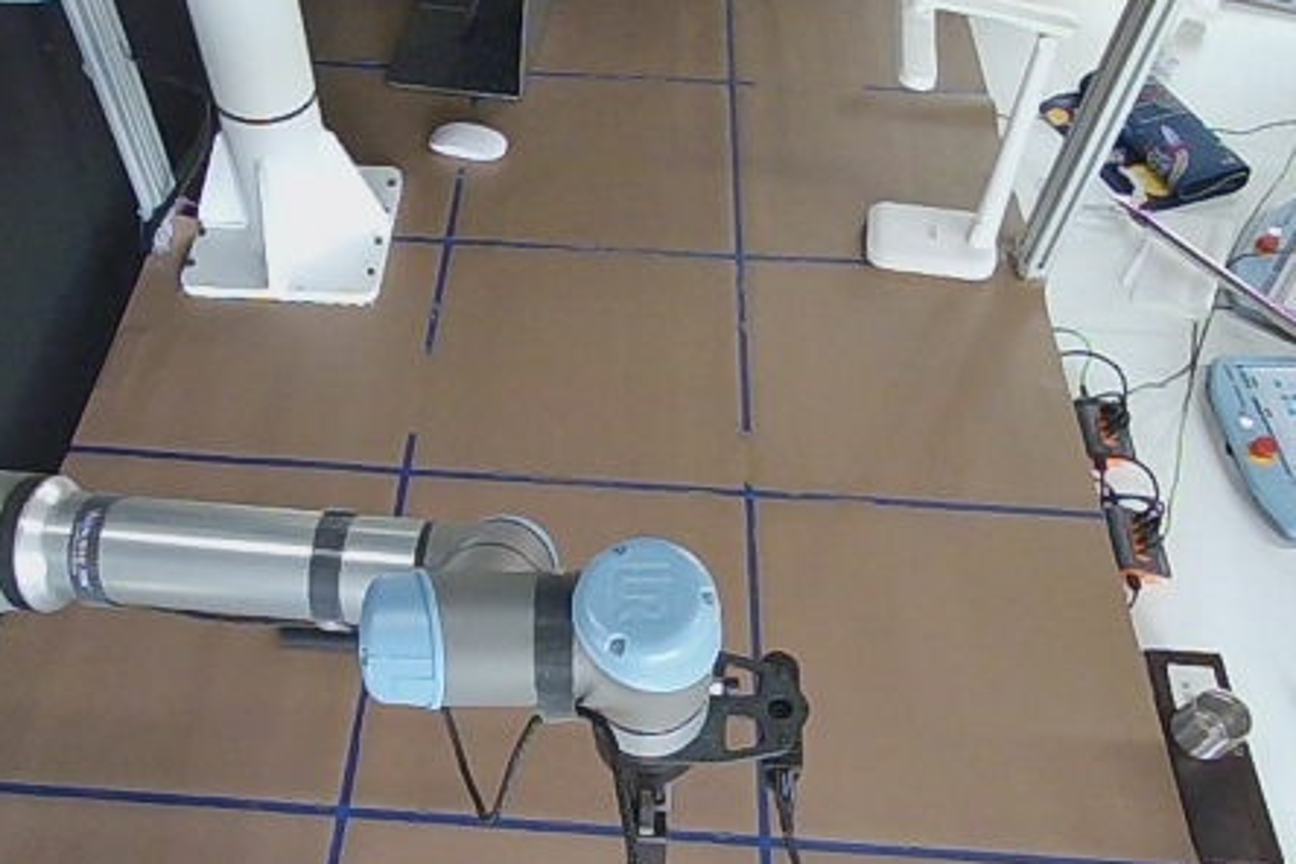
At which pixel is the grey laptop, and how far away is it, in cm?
(468, 42), 173.8 cm
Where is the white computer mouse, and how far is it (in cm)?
(465, 141), 157.5 cm
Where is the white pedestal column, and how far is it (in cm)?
(287, 211), 138.1 cm
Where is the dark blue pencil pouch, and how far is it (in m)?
(1166, 150), 1.716 m
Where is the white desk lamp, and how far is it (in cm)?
(909, 237), 145.2 cm
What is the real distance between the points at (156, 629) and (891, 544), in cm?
80.2
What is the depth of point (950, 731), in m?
1.072
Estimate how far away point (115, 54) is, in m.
1.264
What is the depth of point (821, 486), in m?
1.244
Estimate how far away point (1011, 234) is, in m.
1.450
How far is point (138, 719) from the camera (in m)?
1.080
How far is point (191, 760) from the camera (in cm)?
105.3
